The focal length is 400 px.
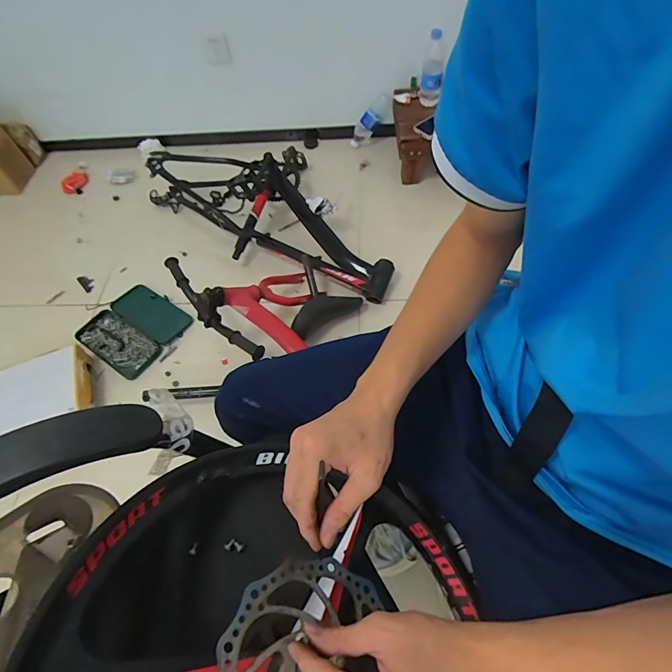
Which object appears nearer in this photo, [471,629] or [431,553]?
[471,629]

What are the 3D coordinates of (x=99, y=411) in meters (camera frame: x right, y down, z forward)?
(-0.198, 0.064, 0.335)

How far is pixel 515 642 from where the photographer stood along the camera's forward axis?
27.0cm

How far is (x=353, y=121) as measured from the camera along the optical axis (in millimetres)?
1474

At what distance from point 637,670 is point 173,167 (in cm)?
144.2

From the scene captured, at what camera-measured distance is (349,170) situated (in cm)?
152.3

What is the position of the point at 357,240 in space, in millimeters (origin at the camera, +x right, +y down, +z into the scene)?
(70, -308, 1286)

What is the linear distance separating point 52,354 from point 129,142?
3.484ft

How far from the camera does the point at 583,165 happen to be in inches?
9.02

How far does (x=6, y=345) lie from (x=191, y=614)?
1.18m

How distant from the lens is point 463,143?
11.77 inches

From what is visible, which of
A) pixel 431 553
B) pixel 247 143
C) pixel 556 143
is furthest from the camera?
pixel 247 143

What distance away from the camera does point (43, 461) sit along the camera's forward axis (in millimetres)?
305

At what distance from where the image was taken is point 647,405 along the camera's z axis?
0.25 meters

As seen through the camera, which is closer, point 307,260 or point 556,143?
point 556,143

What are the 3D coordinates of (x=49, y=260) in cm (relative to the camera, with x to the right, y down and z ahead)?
(-91.6, -24.2, 127.7)

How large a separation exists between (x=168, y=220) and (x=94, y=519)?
1206 mm

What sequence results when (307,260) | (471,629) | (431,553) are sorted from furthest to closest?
(307,260) > (431,553) > (471,629)

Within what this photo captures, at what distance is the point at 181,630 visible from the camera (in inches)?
15.81

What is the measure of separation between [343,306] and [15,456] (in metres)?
0.85

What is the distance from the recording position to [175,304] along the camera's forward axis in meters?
1.21

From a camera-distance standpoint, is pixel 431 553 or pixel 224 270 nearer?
pixel 431 553

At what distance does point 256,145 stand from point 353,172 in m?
0.44
